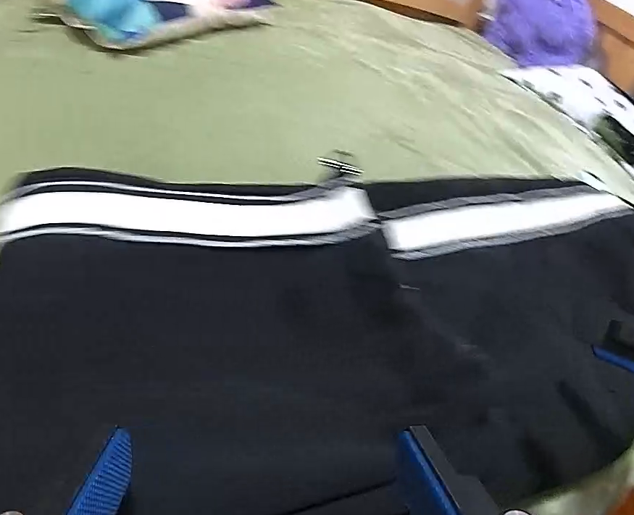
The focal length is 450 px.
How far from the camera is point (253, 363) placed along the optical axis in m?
0.219

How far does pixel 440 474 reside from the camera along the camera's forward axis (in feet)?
0.289

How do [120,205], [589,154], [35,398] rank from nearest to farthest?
1. [35,398]
2. [120,205]
3. [589,154]

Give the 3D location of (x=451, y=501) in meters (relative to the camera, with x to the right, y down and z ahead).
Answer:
(0.029, 0.049, 0.079)

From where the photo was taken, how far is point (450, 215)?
15.06 inches

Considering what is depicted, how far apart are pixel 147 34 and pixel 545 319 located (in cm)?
60.3

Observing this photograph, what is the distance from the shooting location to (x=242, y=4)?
0.701 metres

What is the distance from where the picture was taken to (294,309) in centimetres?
25.6

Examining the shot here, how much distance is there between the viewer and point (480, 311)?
1.031 ft

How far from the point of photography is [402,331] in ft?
0.886

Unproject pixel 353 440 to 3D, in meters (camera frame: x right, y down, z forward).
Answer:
(0.019, 0.085, 0.197)

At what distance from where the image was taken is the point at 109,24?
533mm

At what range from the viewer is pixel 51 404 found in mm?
165

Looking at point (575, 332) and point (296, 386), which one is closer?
point (296, 386)

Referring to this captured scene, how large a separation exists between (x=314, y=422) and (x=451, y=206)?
0.255m

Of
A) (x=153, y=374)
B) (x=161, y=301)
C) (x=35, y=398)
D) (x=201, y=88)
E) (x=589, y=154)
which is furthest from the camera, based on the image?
(x=589, y=154)

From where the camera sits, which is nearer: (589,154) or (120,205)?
(120,205)

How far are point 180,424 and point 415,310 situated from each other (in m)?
0.167

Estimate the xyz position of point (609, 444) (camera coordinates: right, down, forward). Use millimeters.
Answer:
(222, 126, 258)

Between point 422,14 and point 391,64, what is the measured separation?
0.710 meters

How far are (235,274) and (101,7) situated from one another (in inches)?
21.90

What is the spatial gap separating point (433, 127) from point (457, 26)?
1.064m

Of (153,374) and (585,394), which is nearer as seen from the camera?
(153,374)
